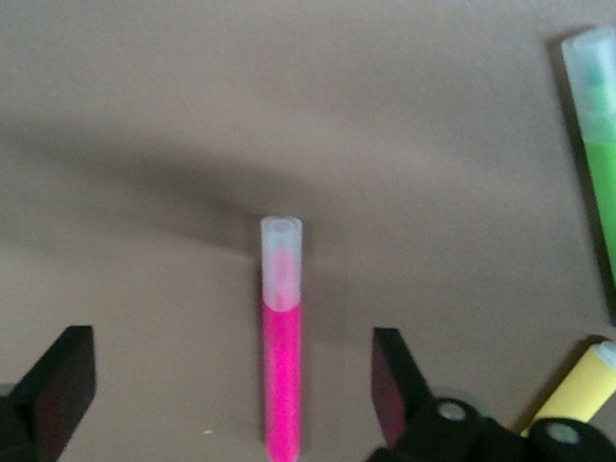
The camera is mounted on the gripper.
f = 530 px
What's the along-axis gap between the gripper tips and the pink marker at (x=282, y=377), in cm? 6cm.
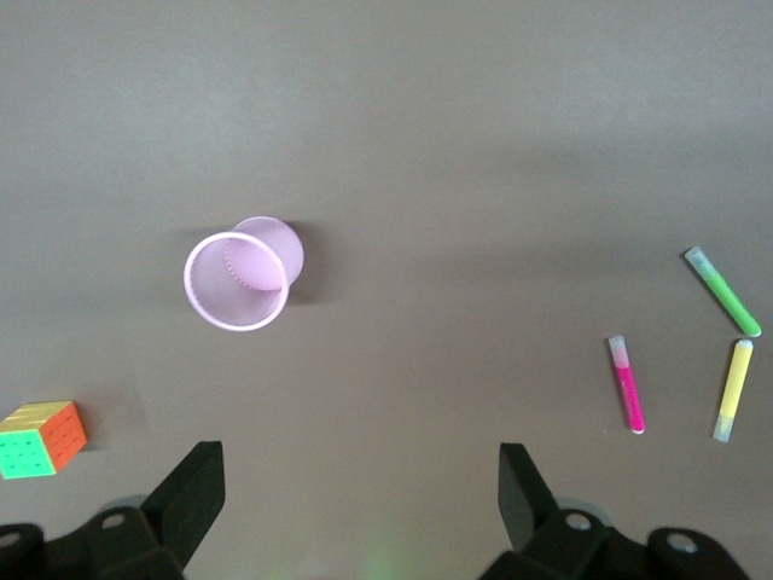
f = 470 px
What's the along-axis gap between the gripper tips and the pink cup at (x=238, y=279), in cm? 34cm.
